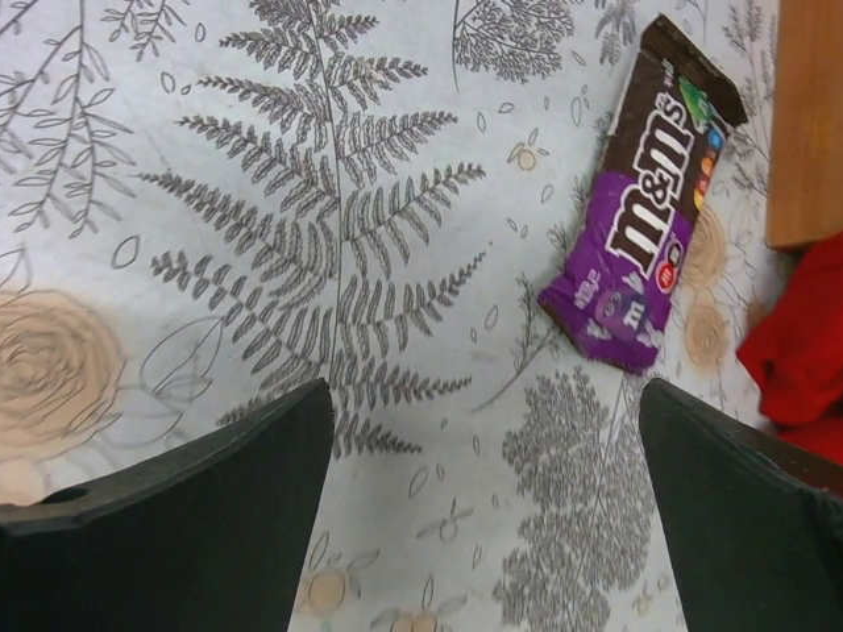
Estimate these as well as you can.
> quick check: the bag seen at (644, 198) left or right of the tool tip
right
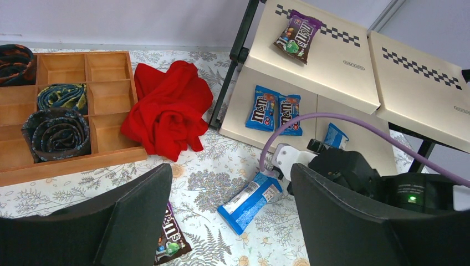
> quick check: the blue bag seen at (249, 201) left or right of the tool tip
right
